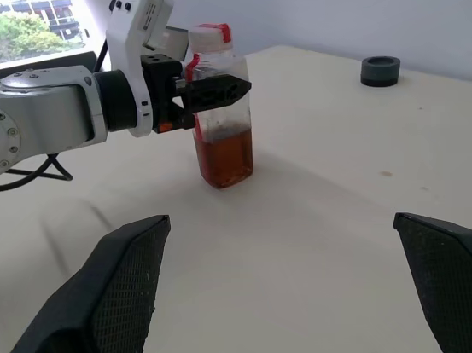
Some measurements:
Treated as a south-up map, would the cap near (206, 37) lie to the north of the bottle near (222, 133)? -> no
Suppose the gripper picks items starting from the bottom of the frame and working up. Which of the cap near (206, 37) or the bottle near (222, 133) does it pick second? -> the cap
